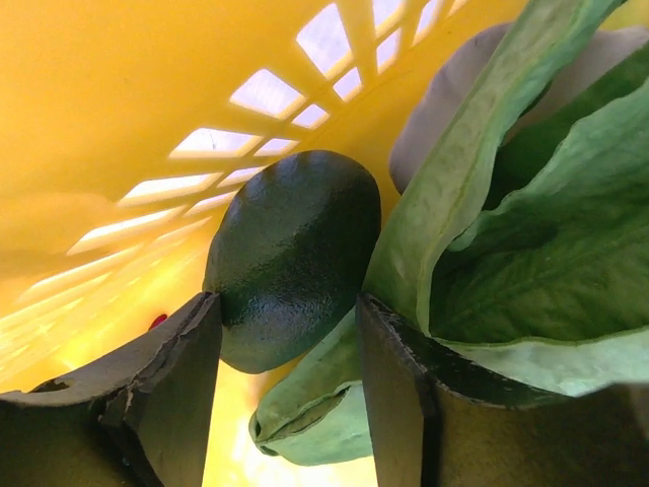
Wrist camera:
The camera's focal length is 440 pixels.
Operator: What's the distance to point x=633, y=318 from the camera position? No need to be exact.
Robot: About 5 in.
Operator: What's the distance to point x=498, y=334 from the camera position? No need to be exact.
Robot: About 5 in.
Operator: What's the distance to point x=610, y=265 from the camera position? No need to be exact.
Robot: About 5 in.
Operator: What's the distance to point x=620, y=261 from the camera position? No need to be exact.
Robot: About 5 in.
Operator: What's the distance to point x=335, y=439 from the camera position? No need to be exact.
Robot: About 6 in.
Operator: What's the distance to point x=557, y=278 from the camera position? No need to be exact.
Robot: About 5 in.
